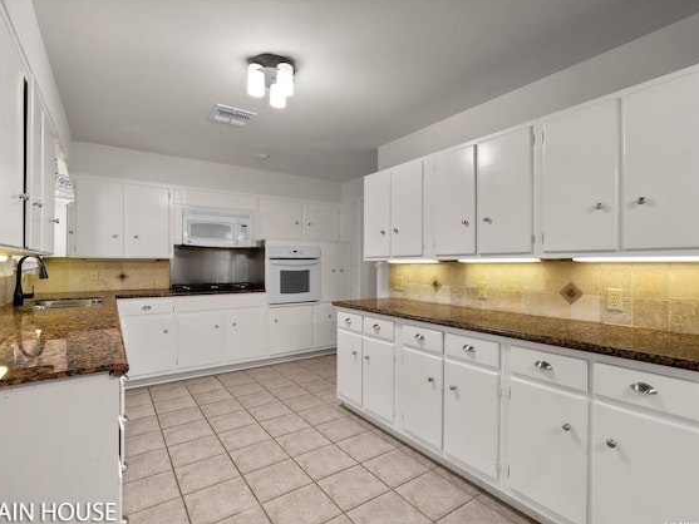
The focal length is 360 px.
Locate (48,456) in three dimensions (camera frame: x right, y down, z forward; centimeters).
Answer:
(-91, 59, 116)

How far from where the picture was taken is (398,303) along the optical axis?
120 inches

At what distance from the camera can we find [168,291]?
4.23m

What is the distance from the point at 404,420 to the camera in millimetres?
2493

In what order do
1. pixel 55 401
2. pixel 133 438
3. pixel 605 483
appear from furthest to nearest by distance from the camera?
pixel 133 438, pixel 605 483, pixel 55 401

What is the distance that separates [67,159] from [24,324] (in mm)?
2042

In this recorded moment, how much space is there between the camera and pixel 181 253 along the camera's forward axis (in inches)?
183

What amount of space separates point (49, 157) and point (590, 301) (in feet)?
11.0

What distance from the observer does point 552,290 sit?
2.25m

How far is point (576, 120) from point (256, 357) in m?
4.01

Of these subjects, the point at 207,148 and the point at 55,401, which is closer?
the point at 55,401

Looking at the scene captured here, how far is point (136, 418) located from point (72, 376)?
234 centimetres

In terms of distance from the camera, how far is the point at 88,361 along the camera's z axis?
1.26 meters

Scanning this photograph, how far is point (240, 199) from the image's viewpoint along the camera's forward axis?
4722mm

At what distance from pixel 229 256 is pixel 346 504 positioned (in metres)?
3.68

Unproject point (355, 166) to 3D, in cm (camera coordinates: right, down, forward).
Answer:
(10, -126, 476)

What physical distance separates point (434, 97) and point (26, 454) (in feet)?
9.43

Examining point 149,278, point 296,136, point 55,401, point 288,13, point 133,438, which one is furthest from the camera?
point 149,278

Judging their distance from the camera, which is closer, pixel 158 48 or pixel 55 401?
pixel 55 401

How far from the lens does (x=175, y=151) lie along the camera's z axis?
167 inches

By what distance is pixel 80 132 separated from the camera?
145 inches

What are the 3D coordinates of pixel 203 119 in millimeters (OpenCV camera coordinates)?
(-1273, -1259, 3292)

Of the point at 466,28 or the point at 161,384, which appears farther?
the point at 161,384
